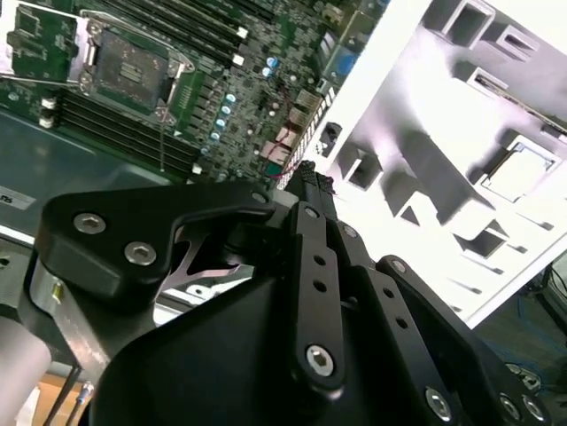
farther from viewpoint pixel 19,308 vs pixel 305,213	Pixel 305,213.
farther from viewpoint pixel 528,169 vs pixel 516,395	Pixel 528,169.
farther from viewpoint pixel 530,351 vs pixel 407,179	Pixel 530,351.
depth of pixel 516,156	34.9 cm.
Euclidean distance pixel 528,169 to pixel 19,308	42.0 cm.
